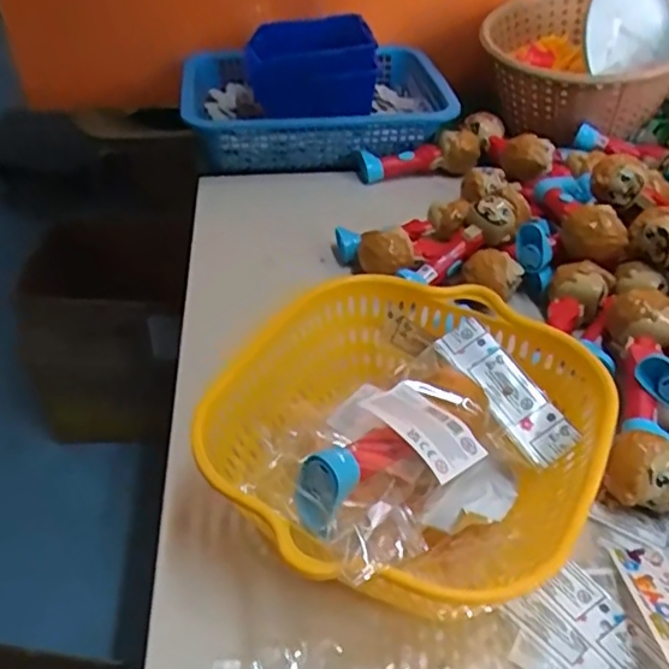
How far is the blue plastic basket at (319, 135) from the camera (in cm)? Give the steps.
Endpoints: (180, 114), (460, 103)
Physical span ≈ 31.6 cm
Span in pixels = √((460 - 180)² + (114 - 103)²) = 280 px
Focal length ≈ 680 px
Distance from the camera = focal length × physical span / span in pixels = 680 × 31.6 / 280 = 76.7 cm
